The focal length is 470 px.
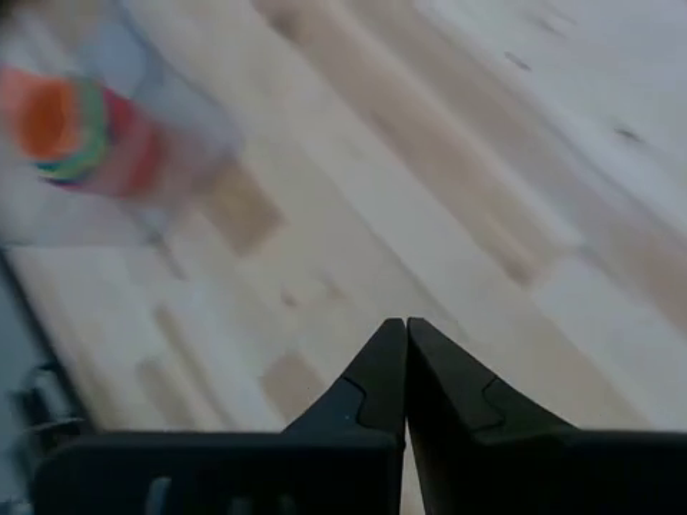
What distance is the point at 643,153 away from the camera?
9.95 inches

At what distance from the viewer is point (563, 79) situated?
0.273 m

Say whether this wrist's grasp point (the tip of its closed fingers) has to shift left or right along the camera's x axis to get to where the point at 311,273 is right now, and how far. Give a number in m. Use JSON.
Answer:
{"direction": "left", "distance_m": 0.036}

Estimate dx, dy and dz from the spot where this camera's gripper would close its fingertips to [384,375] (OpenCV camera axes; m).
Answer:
(-0.007, 0.000, -0.034)

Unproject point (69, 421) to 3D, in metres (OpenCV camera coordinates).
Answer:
(-0.214, 0.128, 0.367)

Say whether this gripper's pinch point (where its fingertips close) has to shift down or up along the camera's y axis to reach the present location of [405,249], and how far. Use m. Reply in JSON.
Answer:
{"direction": "up", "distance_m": 0.024}

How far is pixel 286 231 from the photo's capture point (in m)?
0.336

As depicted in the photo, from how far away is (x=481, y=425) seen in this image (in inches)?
2.34

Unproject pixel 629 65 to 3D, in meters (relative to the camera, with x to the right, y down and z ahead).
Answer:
(0.165, -0.111, 0.260)

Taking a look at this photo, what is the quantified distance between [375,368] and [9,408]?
0.468m

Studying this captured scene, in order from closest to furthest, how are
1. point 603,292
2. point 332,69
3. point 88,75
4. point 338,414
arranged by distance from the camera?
point 338,414 < point 603,292 < point 332,69 < point 88,75

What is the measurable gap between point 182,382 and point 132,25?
0.317 m

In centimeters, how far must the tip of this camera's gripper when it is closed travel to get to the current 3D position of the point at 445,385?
3.7

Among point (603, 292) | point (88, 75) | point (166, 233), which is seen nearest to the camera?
point (603, 292)

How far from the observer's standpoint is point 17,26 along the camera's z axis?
481 millimetres

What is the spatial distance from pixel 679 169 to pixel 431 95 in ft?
0.493

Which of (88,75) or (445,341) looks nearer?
(445,341)

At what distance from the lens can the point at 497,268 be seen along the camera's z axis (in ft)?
0.909

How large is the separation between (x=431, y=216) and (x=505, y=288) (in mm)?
64

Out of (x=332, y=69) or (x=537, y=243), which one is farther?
(x=332, y=69)

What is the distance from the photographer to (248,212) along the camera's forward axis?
0.350 meters

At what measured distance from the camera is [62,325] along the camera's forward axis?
41.2 cm

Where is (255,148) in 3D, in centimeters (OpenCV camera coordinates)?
(-6.6, -8.3, 35.3)

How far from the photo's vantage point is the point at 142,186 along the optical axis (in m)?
0.391

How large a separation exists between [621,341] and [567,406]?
0.155 feet

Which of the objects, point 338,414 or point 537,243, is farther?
point 537,243

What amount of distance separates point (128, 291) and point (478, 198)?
288 mm
